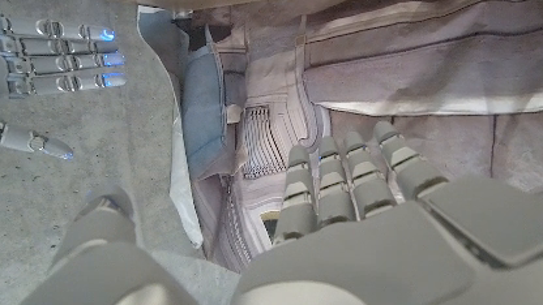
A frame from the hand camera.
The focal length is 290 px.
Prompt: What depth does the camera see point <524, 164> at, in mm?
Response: 439 mm or so.

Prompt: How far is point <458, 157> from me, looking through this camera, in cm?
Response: Depth: 48.5 cm.

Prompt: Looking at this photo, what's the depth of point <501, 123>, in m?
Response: 0.458 m, roughly.

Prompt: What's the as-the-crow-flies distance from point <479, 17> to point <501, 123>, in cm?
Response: Roughly 16.8 cm in a straight line.

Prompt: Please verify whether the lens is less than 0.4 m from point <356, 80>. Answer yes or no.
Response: No.

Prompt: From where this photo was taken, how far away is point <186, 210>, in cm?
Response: About 116.5 cm from the camera.

